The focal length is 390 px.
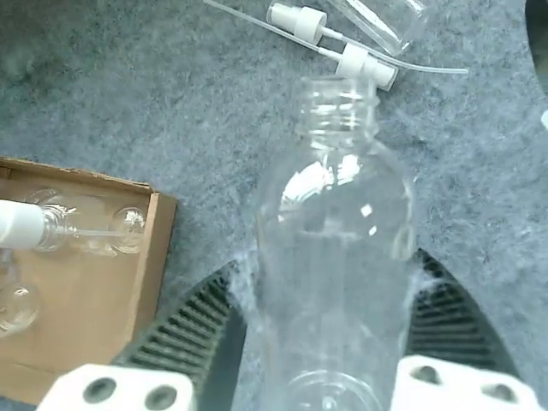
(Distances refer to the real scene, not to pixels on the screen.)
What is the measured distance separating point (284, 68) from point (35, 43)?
209 millimetres

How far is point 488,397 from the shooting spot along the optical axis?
0.067 m

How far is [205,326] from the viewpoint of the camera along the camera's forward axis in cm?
9.7

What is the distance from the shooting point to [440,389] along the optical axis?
6.7 centimetres

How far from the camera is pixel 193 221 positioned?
0.974ft

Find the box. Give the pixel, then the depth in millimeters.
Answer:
[155,258], 272 millimeters

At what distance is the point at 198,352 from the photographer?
0.292 feet

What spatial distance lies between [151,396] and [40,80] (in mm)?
327

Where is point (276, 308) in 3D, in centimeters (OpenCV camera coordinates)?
(0.1, 3.0, 11.1)

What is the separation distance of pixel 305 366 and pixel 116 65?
0.943ft

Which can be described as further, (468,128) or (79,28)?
(79,28)

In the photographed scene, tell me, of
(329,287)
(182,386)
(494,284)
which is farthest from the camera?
(494,284)

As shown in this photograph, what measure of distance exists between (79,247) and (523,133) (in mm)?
342

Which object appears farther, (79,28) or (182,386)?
(79,28)

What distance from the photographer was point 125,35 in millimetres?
312

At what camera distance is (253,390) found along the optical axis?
282mm

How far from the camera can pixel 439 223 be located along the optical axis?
0.278 metres

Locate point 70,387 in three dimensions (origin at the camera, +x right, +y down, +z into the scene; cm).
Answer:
(-3.8, 3.4, 7.2)
